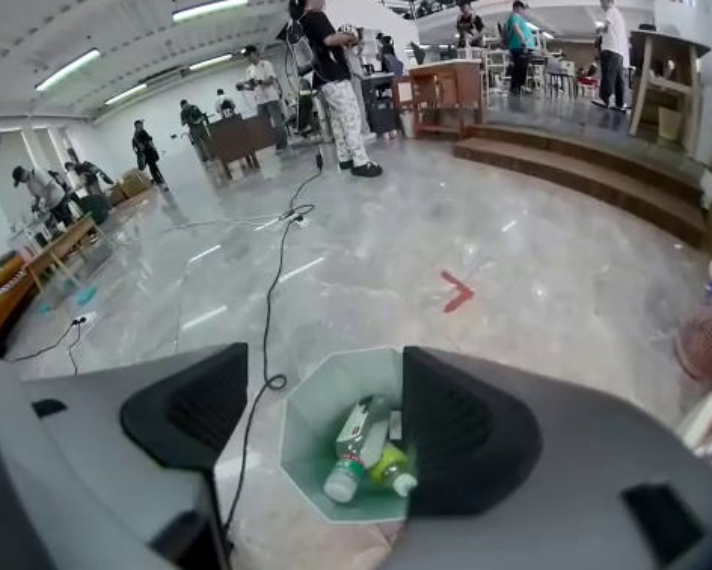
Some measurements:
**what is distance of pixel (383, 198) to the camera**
1287 millimeters

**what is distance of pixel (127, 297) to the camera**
956 millimeters

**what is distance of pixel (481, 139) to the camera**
1575 millimeters

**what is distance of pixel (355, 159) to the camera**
1547 millimeters

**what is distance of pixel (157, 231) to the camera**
1602 millimeters

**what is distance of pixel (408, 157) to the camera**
1766 millimeters

